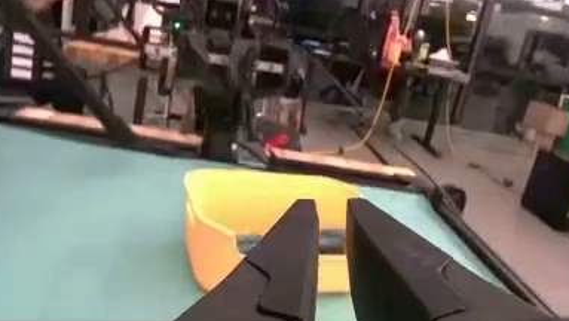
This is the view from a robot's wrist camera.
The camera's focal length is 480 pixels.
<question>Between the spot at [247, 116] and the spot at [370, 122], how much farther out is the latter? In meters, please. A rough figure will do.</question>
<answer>3.3 m</answer>
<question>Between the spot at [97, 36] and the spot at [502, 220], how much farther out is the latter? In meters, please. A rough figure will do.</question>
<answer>1.1 m</answer>
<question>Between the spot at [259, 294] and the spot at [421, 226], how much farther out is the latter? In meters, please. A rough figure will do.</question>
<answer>0.6 m</answer>
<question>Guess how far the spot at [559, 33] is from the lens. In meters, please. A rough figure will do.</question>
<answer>4.4 m</answer>
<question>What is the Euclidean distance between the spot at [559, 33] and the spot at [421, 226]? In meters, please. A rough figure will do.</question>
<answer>4.6 m</answer>
